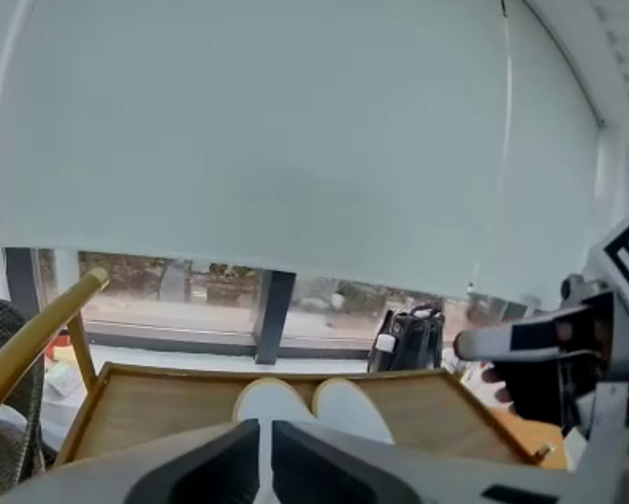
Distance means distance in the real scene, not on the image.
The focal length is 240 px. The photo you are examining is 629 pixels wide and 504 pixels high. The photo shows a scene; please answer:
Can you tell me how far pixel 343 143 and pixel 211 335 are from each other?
76.6 cm

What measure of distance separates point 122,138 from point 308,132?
18.34 inches

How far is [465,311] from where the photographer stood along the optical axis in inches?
60.58

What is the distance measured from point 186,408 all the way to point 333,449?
0.261 metres

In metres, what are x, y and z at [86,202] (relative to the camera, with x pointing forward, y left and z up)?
(0.445, 0.557, 0.159)

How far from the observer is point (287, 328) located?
100.9 centimetres

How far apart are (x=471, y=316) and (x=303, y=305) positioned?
125.7cm

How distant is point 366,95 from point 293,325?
900 mm

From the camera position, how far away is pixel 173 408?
0.721 ft

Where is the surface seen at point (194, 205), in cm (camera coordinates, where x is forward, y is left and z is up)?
(55.7, 29.4, 12.7)

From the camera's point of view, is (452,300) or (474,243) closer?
(474,243)

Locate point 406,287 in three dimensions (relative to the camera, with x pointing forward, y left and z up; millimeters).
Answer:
(863, -335, -120)

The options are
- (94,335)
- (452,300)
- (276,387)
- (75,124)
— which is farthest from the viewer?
(452,300)

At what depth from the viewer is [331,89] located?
631 mm

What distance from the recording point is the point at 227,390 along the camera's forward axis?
0.906ft

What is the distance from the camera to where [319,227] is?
0.693 meters

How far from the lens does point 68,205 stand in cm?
42.5

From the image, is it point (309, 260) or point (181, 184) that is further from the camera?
point (309, 260)

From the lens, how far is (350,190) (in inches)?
27.85

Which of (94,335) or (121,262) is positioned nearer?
(94,335)

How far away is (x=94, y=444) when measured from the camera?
130 mm

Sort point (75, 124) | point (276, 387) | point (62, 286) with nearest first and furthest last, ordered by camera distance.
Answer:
point (276, 387) → point (75, 124) → point (62, 286)

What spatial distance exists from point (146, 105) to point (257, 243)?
1.489 feet
